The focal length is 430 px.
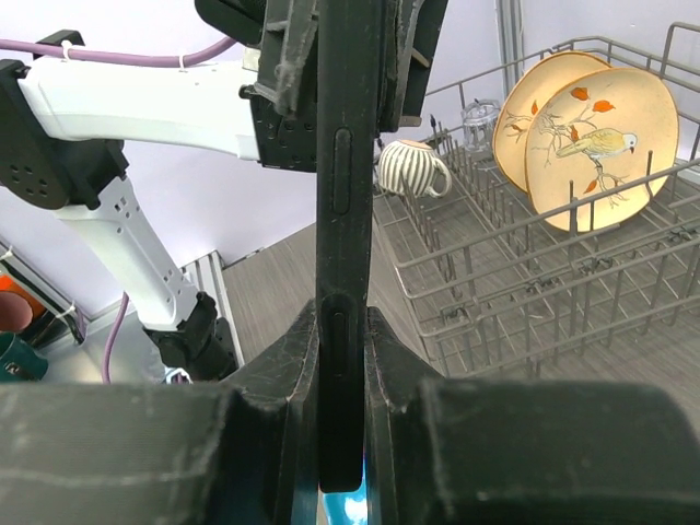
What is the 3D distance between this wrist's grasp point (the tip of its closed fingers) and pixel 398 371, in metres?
0.07

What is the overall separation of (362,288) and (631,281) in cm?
55.1

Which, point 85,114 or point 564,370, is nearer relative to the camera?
point 85,114

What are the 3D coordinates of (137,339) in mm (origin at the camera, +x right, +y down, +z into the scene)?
(-388, 141, 771)

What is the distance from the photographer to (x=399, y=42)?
0.384 ft

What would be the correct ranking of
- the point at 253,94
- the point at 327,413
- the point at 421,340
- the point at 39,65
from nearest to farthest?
the point at 327,413
the point at 253,94
the point at 39,65
the point at 421,340

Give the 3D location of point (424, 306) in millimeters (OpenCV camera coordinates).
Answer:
(104, 64, 610)

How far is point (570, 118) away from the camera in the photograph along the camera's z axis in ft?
1.71

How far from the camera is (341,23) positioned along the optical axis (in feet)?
0.26

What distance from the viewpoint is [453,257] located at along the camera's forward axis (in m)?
0.66

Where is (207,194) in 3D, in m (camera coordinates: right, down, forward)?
(-0.277, -0.130, 0.820)

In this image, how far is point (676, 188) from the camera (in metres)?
0.60

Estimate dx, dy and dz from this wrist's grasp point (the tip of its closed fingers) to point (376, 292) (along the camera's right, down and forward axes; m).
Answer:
(0.041, 0.029, 0.511)

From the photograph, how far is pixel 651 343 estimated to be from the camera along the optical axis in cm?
46.8

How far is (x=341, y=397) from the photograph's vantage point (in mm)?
101

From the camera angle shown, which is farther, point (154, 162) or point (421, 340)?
point (154, 162)

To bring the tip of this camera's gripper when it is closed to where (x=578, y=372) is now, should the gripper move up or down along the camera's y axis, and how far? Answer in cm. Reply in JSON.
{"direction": "down", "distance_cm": 10.5}

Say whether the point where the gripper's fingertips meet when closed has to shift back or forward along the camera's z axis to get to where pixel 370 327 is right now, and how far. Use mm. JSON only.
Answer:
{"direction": "back", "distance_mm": 36}

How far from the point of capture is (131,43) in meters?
0.65

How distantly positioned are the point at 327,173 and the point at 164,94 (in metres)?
0.27

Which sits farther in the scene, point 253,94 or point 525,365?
point 525,365

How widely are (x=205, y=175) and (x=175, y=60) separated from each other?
508mm

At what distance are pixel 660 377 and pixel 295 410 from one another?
508 mm

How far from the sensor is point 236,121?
296 mm

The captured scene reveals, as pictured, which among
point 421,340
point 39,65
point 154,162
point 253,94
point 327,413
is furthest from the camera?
point 154,162

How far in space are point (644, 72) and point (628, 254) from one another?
218mm

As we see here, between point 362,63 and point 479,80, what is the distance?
91.8 centimetres
